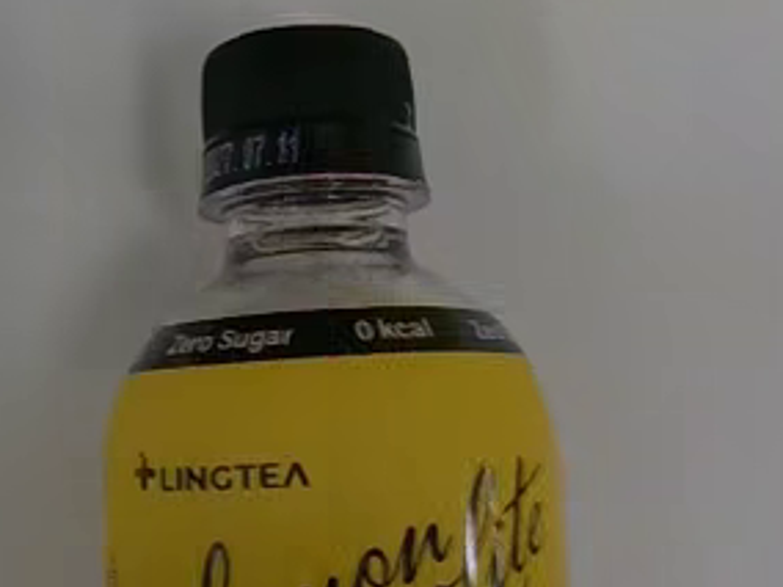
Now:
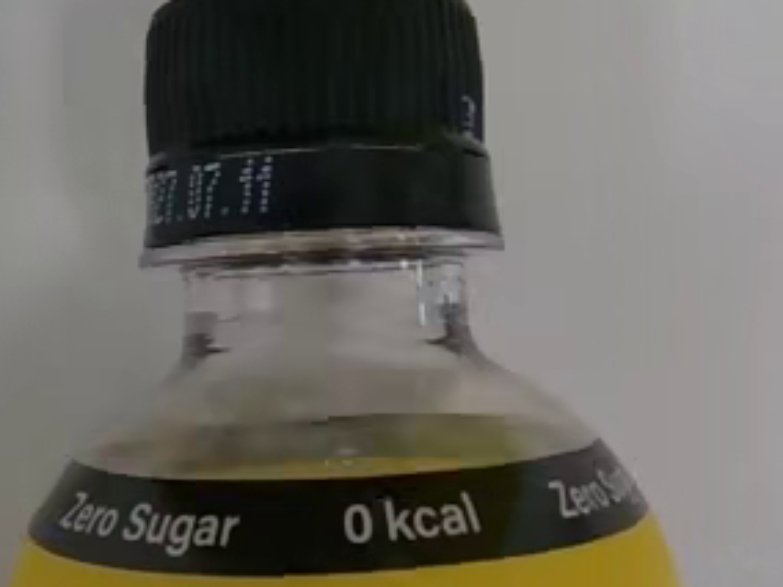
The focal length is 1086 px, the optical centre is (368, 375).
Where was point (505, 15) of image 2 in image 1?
hidden
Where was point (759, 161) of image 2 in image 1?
[609, 183]
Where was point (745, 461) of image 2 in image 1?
[601, 418]
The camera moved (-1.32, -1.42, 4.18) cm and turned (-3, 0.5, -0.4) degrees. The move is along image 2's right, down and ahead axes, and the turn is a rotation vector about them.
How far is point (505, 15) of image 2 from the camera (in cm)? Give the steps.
Match in image 1: hidden, so can't triangulate
Depth by eye: about 14.7 cm
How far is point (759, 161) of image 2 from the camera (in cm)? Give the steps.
Match in image 1: (609, 183)
Lens distortion: small
Corrected for the turn = (609, 183) rotated by (3, -0.5, 0.4) degrees = (603, 126)
Parallax in x = 603 - 759 = -156 px
Pixels from centre = 603 - 368 = 235 px
Depth = (focal length * move right - pixels from centre * move ahead) / parallax = (1086 * (-1.32) - 235 * 4.18) / (-156) = (-1433.52 - 982.3) / (-156) = -2415.82 / (-156) = 15.5 cm
